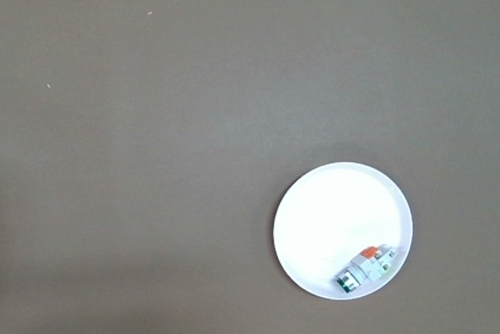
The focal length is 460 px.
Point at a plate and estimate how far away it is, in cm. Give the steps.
Pixel: (344, 207)
Edge pixels: (273, 230), (411, 230)
Apparent size = 411 - 273 = 138 px
Real size ≈ 18.5 cm
Distance from the camera = focal length · real size / apparent size = 460 · 18.5 / 138 = 61.7 cm
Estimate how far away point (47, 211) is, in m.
0.640
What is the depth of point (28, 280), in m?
0.651
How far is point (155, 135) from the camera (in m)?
0.623
